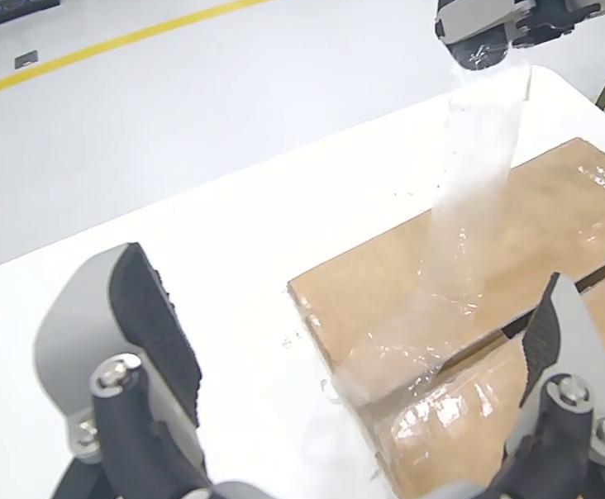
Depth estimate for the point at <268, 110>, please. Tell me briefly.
Roughly 63 inches from the viewpoint.
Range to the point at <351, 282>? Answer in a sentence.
Its depth is about 12 inches.
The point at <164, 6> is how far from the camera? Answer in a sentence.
That's 84 inches.
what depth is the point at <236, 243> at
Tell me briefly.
Somewhere near 21 inches.
